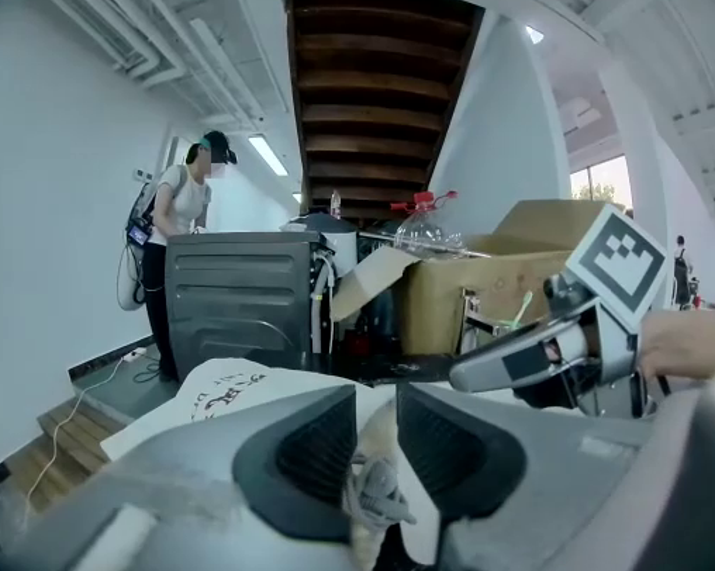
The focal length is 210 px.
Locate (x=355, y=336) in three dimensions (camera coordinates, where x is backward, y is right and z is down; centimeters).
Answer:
(-101.5, -1.1, 25.0)

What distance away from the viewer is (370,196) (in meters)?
2.097

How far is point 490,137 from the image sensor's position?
1.054 meters

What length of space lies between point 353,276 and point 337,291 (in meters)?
0.079

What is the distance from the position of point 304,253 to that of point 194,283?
368 mm

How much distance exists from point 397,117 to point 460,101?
0.606 metres

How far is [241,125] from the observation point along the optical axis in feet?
6.331

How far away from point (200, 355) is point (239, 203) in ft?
9.557

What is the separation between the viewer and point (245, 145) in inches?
97.88

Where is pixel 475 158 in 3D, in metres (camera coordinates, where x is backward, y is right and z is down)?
(-1.266, 0.850, -0.927)

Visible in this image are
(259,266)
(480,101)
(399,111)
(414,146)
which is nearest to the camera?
(259,266)

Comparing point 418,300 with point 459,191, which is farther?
point 459,191

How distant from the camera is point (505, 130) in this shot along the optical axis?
2.953 ft

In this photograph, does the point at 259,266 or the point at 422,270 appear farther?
the point at 259,266

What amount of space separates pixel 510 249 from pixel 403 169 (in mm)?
1496

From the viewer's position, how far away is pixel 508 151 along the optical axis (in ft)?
3.002

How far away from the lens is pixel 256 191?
10.502 feet

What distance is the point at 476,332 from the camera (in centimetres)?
41.5

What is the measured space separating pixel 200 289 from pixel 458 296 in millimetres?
724

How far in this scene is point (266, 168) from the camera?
3.190 meters

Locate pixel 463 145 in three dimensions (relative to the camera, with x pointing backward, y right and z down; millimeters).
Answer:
(-1401, 854, -1136)

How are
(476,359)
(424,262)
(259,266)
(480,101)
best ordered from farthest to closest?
(480,101) > (259,266) > (424,262) > (476,359)

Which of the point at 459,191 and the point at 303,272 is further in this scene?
the point at 459,191
